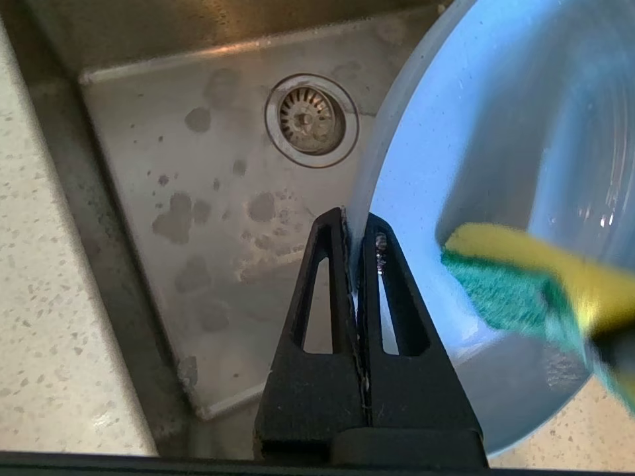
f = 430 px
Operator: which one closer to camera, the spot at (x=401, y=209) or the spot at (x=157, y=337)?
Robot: The spot at (x=401, y=209).
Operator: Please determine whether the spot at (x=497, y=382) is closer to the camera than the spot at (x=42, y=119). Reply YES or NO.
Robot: YES.
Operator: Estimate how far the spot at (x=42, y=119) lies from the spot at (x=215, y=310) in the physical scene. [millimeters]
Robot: Around 261 millimeters.
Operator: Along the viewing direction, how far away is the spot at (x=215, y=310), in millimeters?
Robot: Around 454 millimeters.
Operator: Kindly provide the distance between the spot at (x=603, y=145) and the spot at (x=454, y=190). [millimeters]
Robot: Around 93 millimeters.
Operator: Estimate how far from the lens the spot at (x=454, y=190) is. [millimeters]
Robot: Around 176 millimeters.
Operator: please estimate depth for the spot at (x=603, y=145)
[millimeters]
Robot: Around 211 millimeters.
